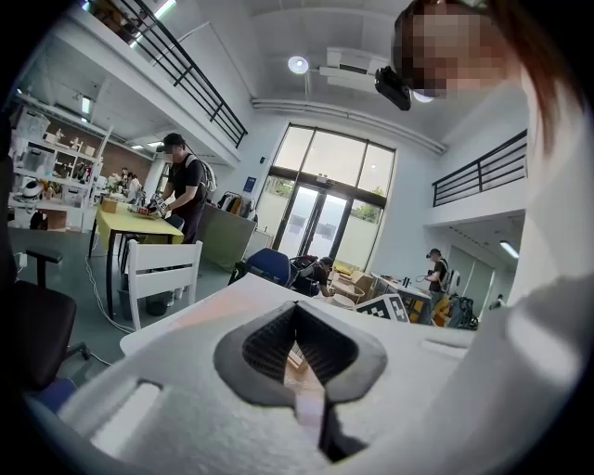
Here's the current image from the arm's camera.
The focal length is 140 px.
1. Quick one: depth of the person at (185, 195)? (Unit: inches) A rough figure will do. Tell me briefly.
Along the camera's viewing axis, the person at (185, 195) is 46 inches out.
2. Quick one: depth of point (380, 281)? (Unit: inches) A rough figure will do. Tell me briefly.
Along the camera's viewing axis, point (380, 281) is 98 inches out.
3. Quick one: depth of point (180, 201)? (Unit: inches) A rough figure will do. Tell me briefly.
Along the camera's viewing axis, point (180, 201) is 45 inches out.
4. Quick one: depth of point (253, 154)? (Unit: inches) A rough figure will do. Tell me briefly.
Along the camera's viewing axis, point (253, 154) is 153 inches out.
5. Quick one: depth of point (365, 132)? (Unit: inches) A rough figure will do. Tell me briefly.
Along the camera's viewing axis, point (365, 132) is 133 inches out.
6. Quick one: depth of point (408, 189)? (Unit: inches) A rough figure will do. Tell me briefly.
Along the camera's viewing axis, point (408, 189) is 125 inches out.
